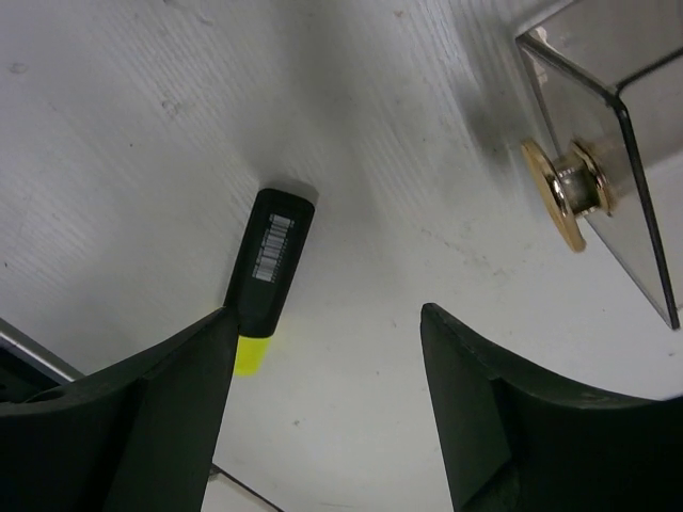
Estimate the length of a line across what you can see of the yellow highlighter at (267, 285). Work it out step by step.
True size: about 2.5 cm
Opposite edges: (232, 274), (287, 292)
Apparent size = sqrt((287 - 232)^2 + (292 - 274)^2) = 58 px
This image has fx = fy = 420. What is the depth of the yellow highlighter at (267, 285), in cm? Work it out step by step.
Depth = focal length * true size / apparent size = 420 * 2.5 / 58 = 18.1 cm
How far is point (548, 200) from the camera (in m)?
0.14
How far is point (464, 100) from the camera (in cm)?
15.0
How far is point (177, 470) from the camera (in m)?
0.10
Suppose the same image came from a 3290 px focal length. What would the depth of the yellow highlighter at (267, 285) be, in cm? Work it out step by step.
Depth = focal length * true size / apparent size = 3290 * 2.5 / 58 = 141.8 cm
